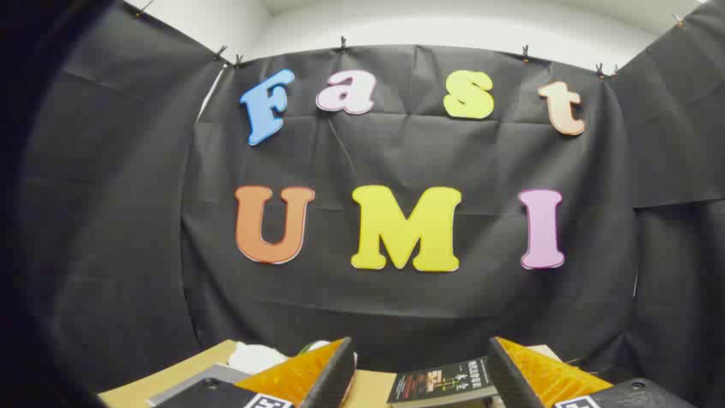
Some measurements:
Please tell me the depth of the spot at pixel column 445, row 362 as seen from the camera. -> about 76.6 cm
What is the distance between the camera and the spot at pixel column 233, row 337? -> about 92.5 cm
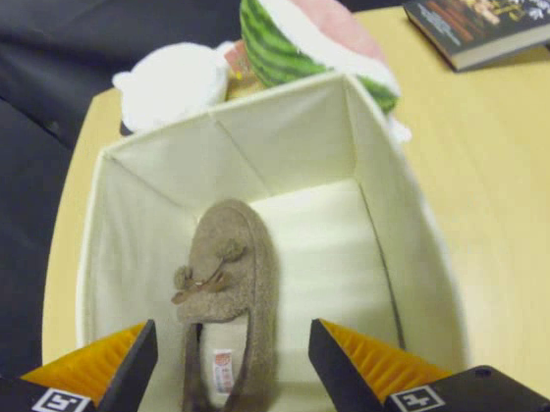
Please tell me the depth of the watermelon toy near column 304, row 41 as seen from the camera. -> about 27.1 cm
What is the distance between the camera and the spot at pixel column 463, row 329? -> about 10.9 cm
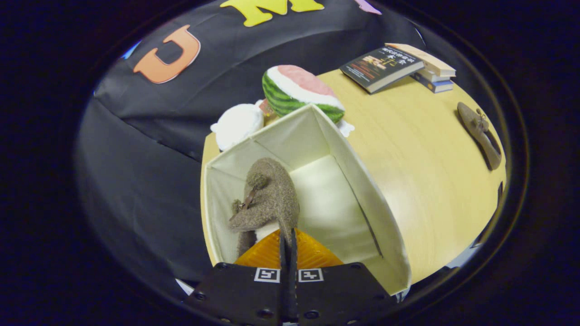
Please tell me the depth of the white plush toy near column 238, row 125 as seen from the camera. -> about 33.5 cm
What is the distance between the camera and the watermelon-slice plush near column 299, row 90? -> about 25.9 cm
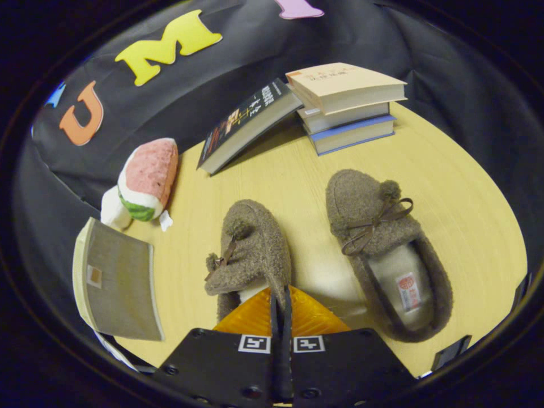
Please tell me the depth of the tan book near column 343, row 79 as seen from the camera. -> about 23.4 cm
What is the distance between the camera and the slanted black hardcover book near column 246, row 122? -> about 30.5 cm
